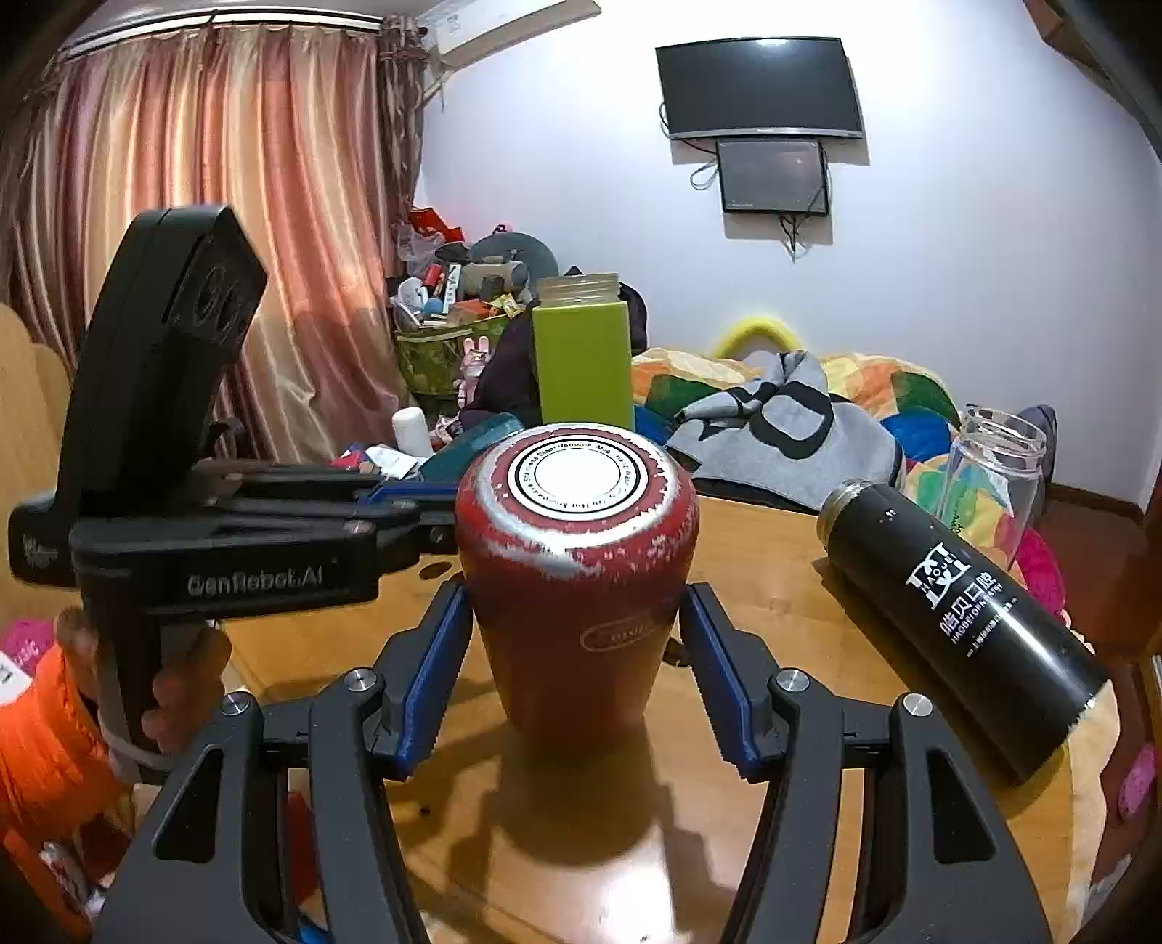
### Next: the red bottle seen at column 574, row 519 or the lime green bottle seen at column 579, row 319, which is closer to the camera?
red bottle

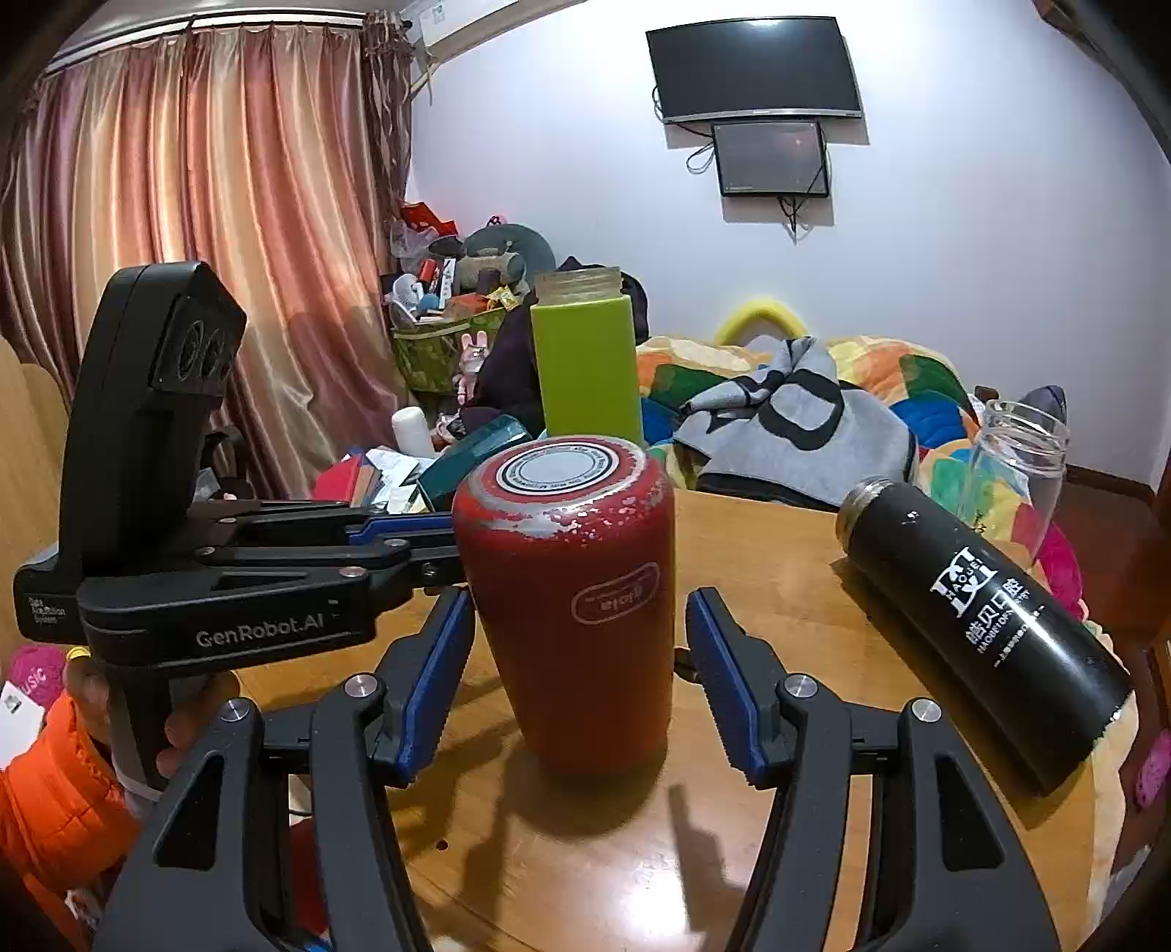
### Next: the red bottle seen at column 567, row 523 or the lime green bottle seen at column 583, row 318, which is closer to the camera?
red bottle

